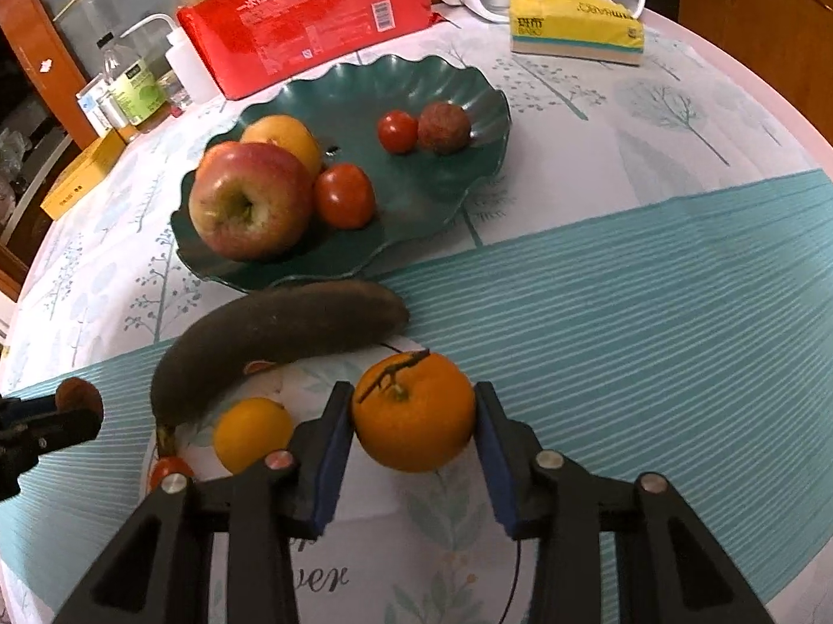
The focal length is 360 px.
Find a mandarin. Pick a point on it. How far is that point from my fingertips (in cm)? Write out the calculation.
Where the fingertips would meet: pixel (415, 397), depth ≈ 12.9 cm
Mandarin: pixel (414, 410), depth ≈ 9.9 cm
Ahead = object depth - fingertip depth = 9.9 - 12.9 = -3.0 cm
Right of the fingertips ≈ 0.0 cm
Down from the fingertips ≈ -0.4 cm
Distance = sqrt(ahead^2 + right^2 + down^2) = sqrt((-3.0)^2 + 0.0^2 + (-0.4)^2) = 3.0 cm
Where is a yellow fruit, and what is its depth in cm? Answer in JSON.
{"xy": [288, 138], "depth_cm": 18.7}
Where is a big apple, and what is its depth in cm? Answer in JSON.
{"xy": [249, 200], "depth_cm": 15.2}
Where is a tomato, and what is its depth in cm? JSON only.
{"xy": [346, 195], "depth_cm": 17.5}
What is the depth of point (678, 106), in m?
0.211
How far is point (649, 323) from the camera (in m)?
0.138
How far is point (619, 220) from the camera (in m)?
0.168
